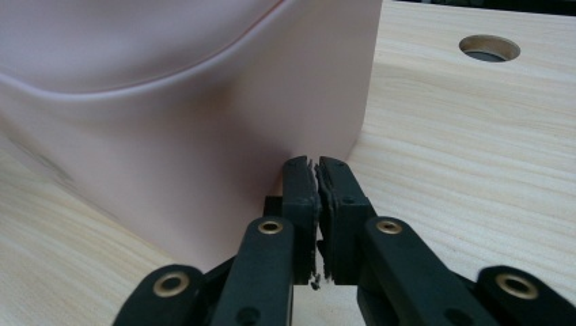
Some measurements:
Which sits closer to the camera, the pink wall seen at (x=177, y=148) or point (x=408, y=31), in this frame?
Answer:
The pink wall seen at (x=177, y=148).
Which of point (x=340, y=33) or point (x=497, y=228) is the shorter distance from the camera?
Answer:
Point (x=340, y=33).
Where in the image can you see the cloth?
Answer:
I can't tell, because I don't see any cloth.
Point (x=182, y=294) vs point (x=29, y=237): is the first one farther from the camera?
Answer:
No.
